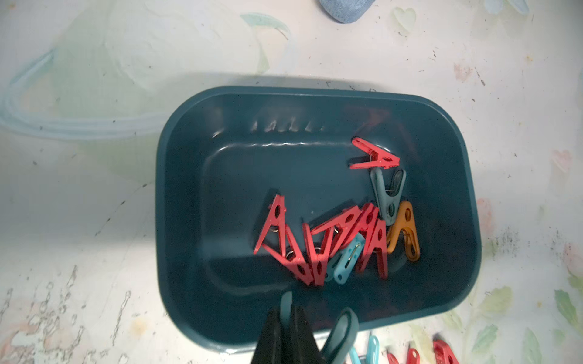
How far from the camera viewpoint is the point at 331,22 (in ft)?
0.790

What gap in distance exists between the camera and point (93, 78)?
0.613ft

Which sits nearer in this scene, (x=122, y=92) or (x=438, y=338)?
(x=122, y=92)

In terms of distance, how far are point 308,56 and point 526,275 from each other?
14.72 inches

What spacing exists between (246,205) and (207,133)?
6.9cm

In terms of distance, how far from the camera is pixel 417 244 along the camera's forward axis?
21.0cm

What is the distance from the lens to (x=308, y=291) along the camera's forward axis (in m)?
0.192

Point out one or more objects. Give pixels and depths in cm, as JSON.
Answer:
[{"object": "storage box", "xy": [164, 201], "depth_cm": 12.7}]

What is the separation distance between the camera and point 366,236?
0.672ft

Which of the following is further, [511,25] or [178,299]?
[511,25]

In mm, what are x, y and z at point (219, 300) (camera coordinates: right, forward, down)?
(-59, 182, 89)

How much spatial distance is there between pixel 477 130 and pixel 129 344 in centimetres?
44.3

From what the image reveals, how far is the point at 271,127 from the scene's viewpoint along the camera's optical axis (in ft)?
0.612

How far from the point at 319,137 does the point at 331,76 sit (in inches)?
3.04

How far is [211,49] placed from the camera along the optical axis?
8.27 inches

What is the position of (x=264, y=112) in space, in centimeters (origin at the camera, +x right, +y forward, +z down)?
(-1.7, 16.4, -6.1)

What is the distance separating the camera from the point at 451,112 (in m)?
0.264

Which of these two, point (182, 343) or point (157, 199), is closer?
point (157, 199)
